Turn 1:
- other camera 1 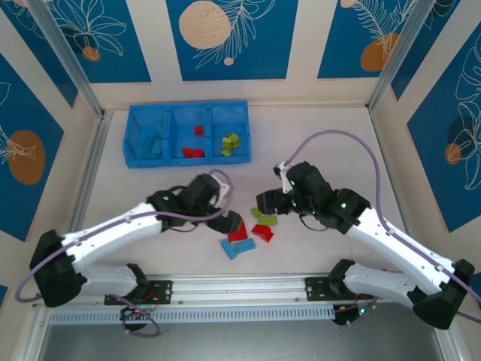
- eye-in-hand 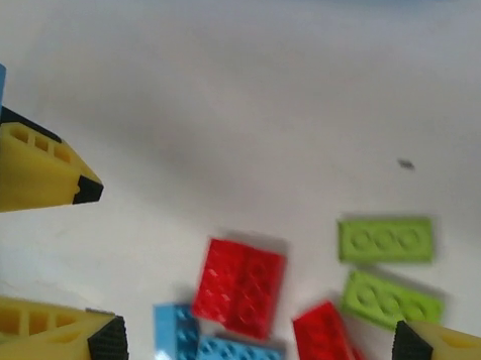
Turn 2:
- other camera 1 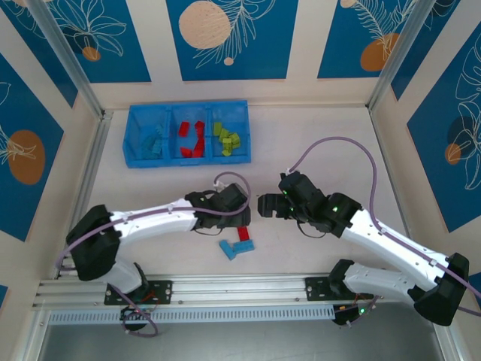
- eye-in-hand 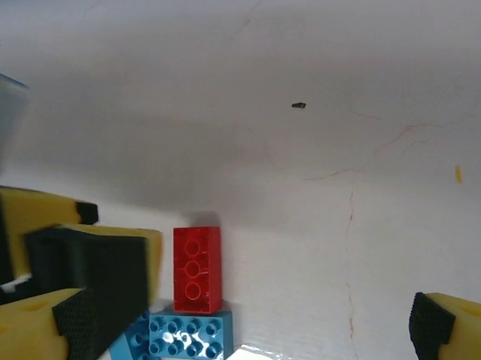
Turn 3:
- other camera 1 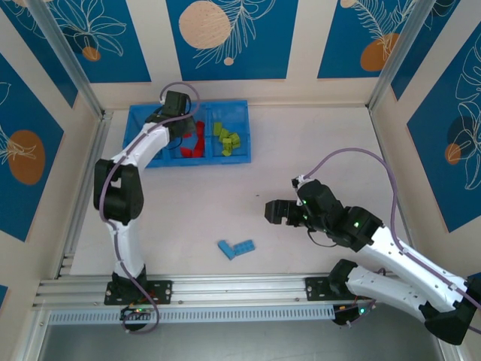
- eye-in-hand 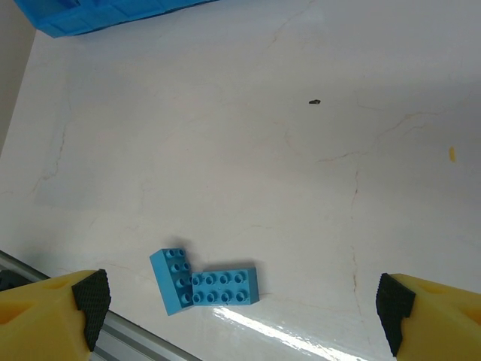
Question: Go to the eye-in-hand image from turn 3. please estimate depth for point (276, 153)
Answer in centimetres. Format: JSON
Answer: {"value_cm": 29.8}

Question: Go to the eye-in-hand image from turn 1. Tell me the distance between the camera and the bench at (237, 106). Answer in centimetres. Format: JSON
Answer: {"value_cm": 37.0}

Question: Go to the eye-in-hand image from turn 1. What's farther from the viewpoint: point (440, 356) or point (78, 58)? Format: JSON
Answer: {"value": "point (78, 58)"}

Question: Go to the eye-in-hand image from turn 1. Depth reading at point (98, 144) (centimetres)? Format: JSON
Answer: {"value_cm": 42.6}

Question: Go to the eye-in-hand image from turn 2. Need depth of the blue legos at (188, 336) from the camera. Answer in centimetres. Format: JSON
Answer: {"value_cm": 25.8}

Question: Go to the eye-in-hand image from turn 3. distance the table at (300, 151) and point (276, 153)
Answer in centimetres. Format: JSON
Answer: {"value_cm": 2.5}

